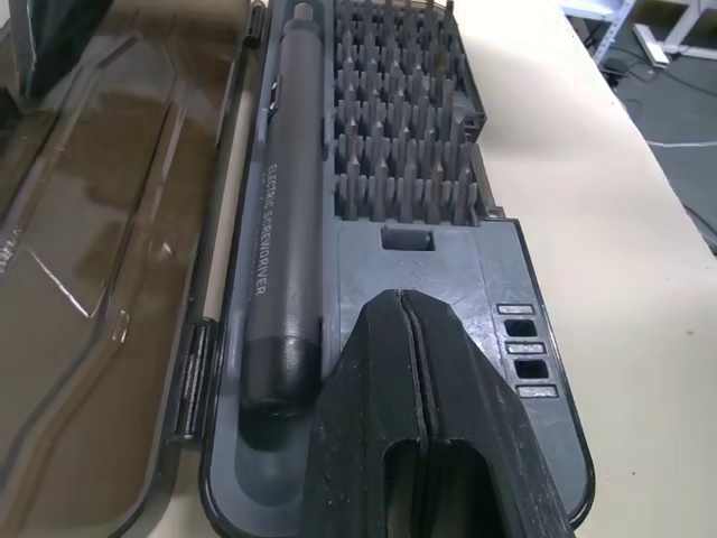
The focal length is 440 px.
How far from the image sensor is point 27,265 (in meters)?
0.112

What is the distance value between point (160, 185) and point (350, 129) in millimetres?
60

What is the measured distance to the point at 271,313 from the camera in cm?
9.9

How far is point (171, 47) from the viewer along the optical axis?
173 mm

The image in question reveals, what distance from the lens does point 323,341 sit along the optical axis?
0.097 m

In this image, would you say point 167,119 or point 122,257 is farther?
point 167,119

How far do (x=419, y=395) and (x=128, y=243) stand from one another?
0.308ft

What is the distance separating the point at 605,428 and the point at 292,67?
5.66 inches

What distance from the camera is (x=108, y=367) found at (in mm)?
100

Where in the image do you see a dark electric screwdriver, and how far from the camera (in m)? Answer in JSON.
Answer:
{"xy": [286, 224], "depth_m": 0.110}

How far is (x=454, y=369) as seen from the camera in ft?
0.218

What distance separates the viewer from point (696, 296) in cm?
14.3

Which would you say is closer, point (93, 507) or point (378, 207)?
point (93, 507)

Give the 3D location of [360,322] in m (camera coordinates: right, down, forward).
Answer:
(0.000, 0.010, 0.085)

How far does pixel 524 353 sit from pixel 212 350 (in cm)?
7.2

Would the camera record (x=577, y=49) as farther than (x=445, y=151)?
Yes

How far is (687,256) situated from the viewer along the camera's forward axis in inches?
6.04

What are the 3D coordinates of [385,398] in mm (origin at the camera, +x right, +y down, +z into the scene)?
(4, 18, 62)
